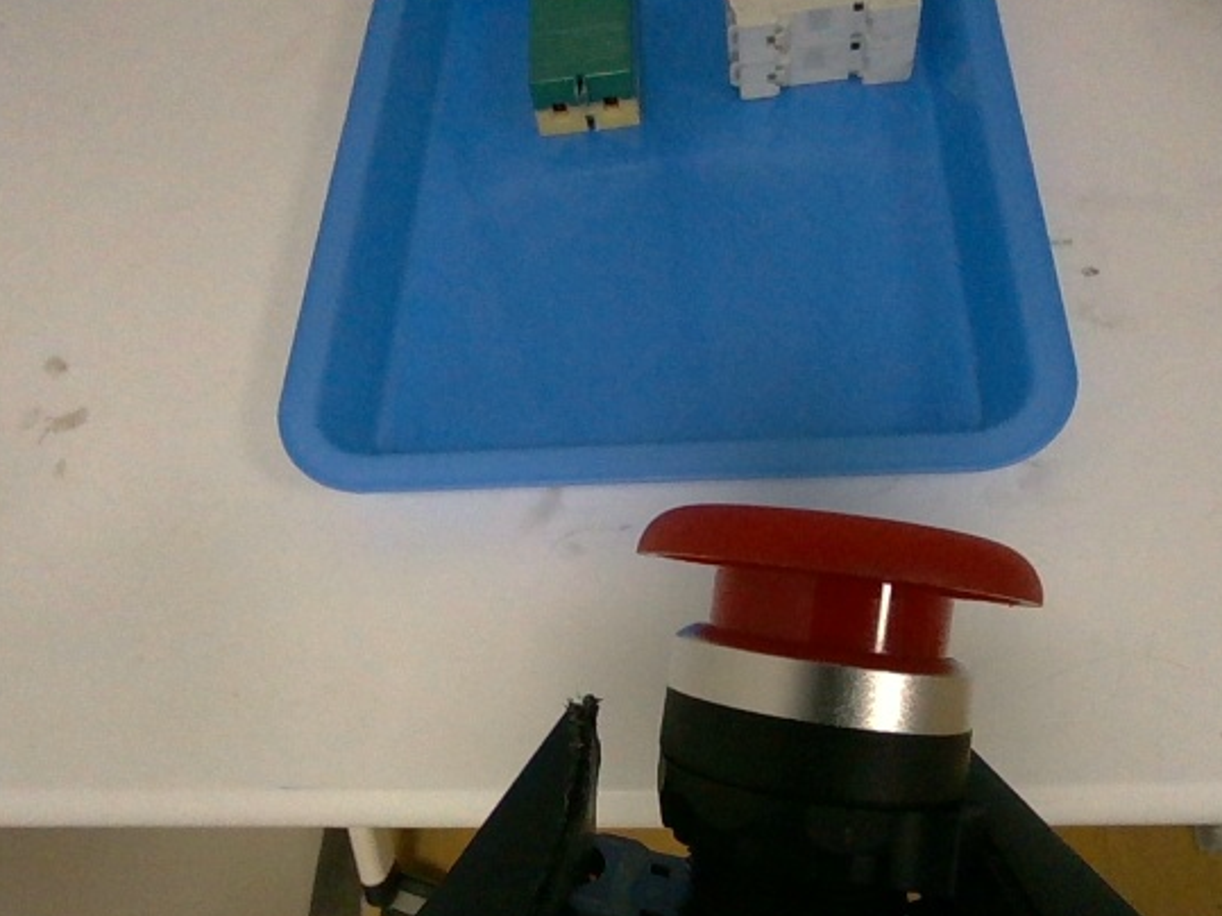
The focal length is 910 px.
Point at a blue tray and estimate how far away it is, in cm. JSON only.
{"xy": [667, 443], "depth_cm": 29.4}
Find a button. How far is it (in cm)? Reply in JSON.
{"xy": [835, 635], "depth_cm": 8.0}
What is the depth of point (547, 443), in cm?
32.9
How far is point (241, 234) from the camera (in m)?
0.391
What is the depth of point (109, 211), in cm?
40.7
